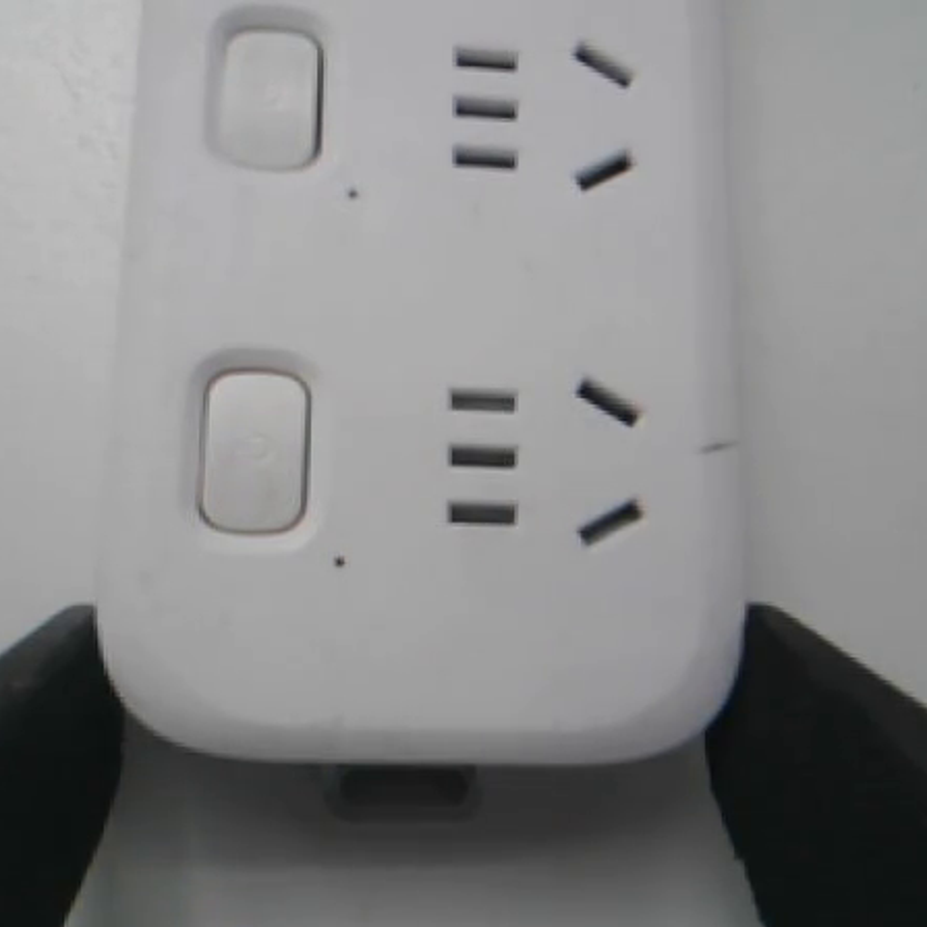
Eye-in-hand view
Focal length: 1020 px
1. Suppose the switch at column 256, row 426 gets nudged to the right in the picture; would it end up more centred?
yes
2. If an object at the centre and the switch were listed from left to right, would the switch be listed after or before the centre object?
before
